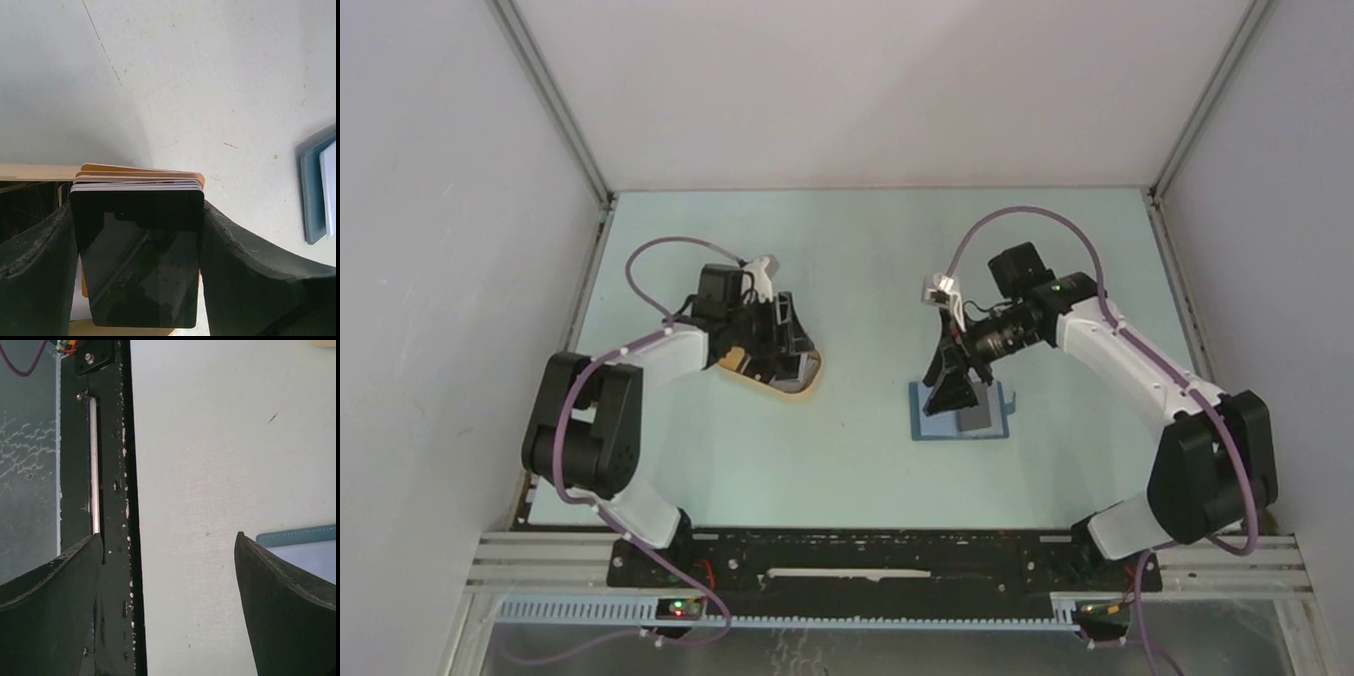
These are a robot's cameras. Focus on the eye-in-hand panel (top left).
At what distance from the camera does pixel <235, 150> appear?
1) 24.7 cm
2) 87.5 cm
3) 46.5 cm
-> 1) 24.7 cm
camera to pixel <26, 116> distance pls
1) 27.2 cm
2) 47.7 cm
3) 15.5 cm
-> 3) 15.5 cm
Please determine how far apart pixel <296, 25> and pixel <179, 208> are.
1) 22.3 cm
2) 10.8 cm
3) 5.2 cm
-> 1) 22.3 cm
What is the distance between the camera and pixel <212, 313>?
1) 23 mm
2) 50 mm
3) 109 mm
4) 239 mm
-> 3) 109 mm
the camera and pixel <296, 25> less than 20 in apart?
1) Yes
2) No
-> 1) Yes
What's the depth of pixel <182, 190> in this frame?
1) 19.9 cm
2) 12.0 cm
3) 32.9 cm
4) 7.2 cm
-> 2) 12.0 cm
